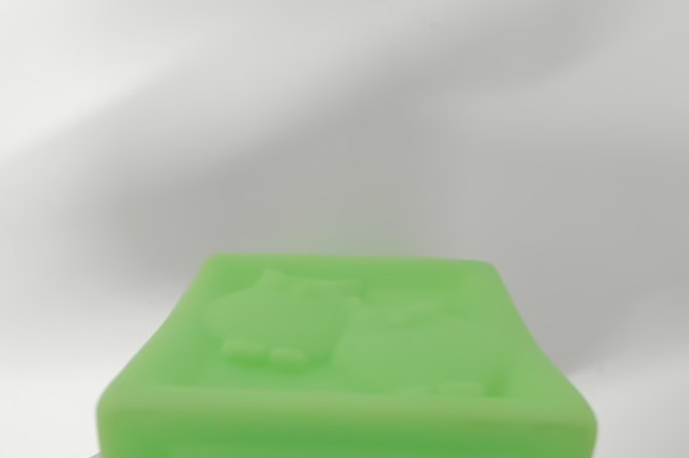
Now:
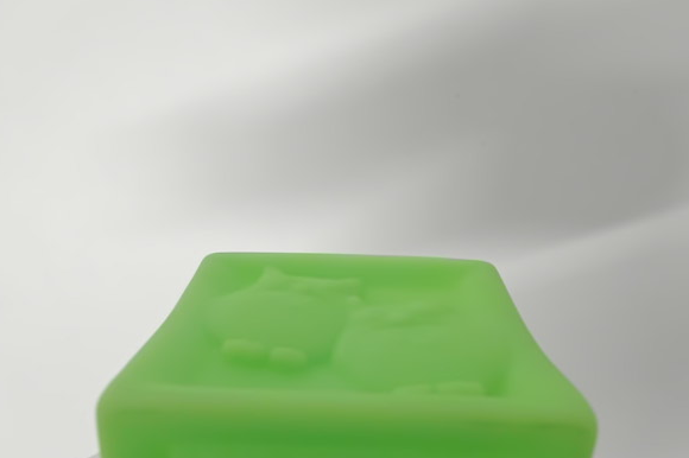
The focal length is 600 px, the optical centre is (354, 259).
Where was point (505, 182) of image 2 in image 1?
out of view
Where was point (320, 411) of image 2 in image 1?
moved
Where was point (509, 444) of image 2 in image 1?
moved
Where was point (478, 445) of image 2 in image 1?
moved
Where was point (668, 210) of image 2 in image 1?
out of view
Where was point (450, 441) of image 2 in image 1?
moved
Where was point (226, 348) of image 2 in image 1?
moved
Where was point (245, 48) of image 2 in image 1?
out of view
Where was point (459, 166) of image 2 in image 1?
out of view
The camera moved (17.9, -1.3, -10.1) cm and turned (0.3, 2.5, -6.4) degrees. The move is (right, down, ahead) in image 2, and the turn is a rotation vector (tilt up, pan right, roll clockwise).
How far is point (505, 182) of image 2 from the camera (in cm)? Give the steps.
Same point in image 1: out of view, so can't triangulate
Depth by eye ≈ 22.5 cm
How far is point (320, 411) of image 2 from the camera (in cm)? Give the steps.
Same point in image 1: it moved, so can't triangulate
Depth by eye ≈ 7.1 cm
